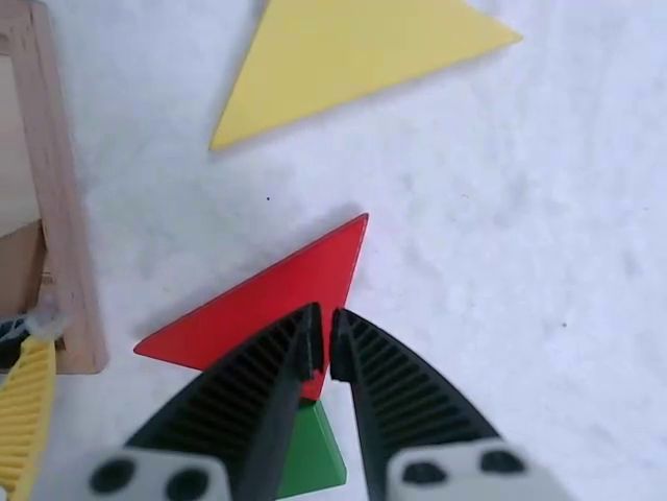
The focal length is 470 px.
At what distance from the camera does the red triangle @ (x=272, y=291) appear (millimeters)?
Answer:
about 160 millimeters
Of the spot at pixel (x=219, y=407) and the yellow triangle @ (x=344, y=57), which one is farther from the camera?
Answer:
the yellow triangle @ (x=344, y=57)
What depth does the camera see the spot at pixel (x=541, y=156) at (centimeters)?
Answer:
about 14.7 centimeters
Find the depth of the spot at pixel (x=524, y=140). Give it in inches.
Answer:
about 5.8 inches
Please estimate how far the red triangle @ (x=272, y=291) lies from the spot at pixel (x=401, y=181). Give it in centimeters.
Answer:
about 5.7 centimeters
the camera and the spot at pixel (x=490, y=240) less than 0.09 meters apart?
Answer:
no
